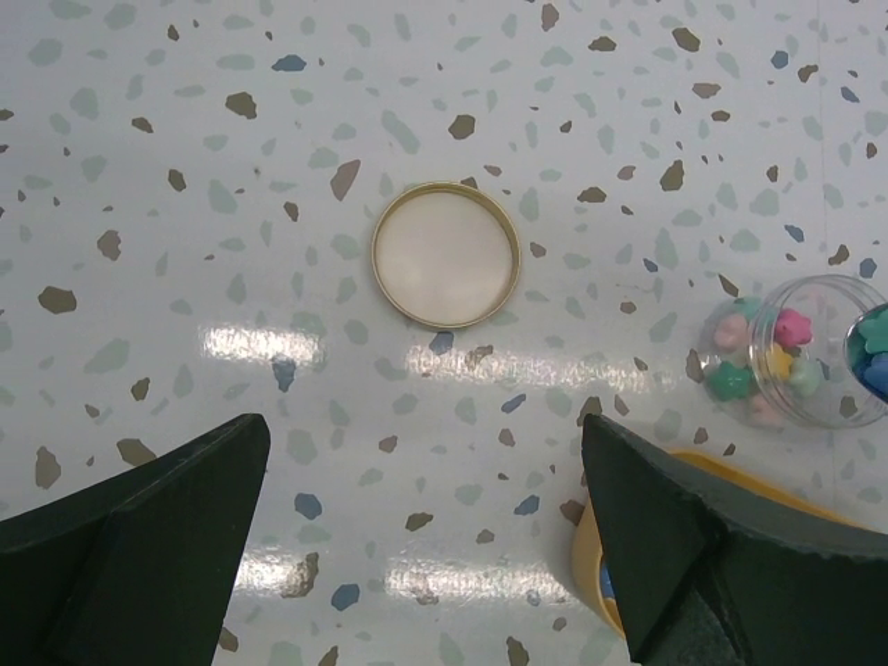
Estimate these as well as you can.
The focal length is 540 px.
Operator: Planning a pinch grasp: is the round gold-rimmed lid at pixel (446,249) narrower than the 20 cm finger gap? (Y/N)
Robot: Y.
Operator: How far apart, point to point, are the round gold-rimmed lid at pixel (446,249) and the jar at pixel (772,360) (centimetres)?
Robot: 19.9 cm.
